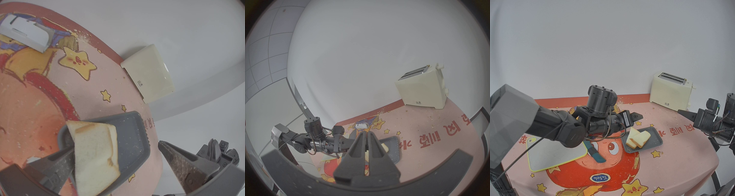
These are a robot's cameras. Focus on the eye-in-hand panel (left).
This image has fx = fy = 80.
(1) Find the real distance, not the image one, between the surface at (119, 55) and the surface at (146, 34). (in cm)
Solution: Best guess: 15.0cm.
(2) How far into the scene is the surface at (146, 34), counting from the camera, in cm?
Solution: Around 27.7cm.
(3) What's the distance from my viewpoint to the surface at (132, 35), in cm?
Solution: That's 27.1cm.
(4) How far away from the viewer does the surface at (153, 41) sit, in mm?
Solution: The surface at (153, 41) sits about 307mm away.
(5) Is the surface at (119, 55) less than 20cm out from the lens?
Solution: No.
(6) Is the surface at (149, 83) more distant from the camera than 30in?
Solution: No.
